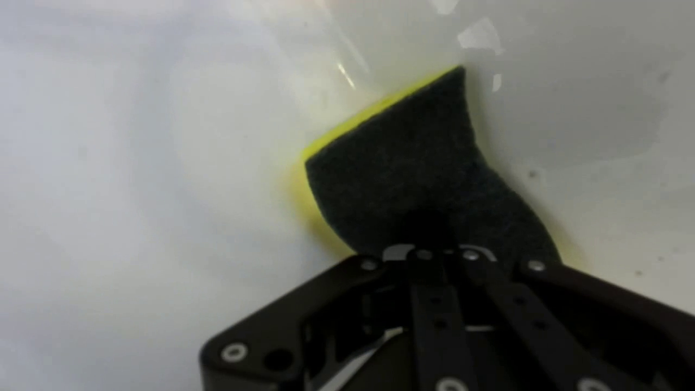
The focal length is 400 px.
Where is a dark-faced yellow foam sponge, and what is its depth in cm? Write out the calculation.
Pixel: (406, 186)
Opposite edges: (348, 244), (492, 170)
Size in pixels = √((492 - 348)² + (244 - 170)²) = 162 px
Actual size ≈ 6.9 cm
Distance from the camera = focal length × actual size / size in pixels = 400 × 6.9 / 162 = 17.0 cm
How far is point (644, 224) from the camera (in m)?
0.16
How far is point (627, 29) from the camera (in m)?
0.13
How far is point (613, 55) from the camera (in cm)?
13.4
